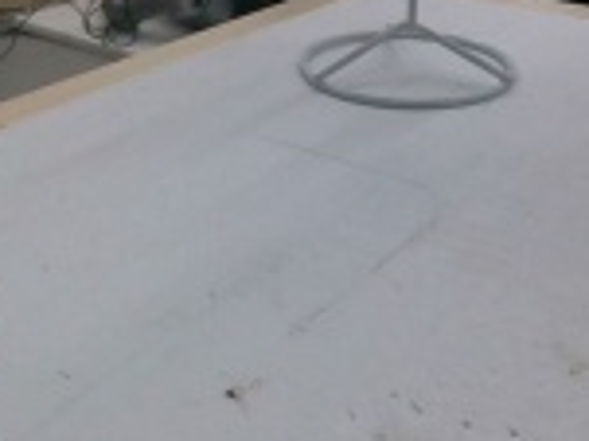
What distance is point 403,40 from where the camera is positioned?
59.6 centimetres

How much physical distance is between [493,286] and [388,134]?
148 mm

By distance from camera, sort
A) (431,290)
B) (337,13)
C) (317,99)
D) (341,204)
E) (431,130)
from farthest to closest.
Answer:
(337,13) → (317,99) → (431,130) → (341,204) → (431,290)

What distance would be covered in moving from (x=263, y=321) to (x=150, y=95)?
0.784 ft

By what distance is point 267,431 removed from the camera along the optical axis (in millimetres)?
259

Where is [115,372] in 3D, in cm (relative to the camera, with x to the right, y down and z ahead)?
(-6.0, 5.1, 28.4)

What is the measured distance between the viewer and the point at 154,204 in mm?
388

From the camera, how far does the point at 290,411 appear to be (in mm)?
266

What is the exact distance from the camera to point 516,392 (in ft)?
0.899

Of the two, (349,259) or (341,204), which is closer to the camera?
(349,259)

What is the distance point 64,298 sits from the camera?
0.322m

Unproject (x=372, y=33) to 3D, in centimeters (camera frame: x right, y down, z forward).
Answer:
(5.5, -13.1, 59.8)

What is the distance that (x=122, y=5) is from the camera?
2631mm

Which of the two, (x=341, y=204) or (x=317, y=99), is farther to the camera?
(x=317, y=99)

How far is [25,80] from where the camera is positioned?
2.363 m

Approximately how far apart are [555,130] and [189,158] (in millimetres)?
198

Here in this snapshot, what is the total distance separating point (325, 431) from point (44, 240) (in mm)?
164

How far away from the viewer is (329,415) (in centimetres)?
26.5

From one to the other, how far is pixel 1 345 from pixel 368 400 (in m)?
0.130

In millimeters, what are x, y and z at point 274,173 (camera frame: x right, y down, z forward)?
(-9, -23, 414)

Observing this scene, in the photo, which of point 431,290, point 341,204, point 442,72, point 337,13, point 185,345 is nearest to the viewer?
point 185,345

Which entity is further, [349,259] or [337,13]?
[337,13]

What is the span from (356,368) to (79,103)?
0.280m
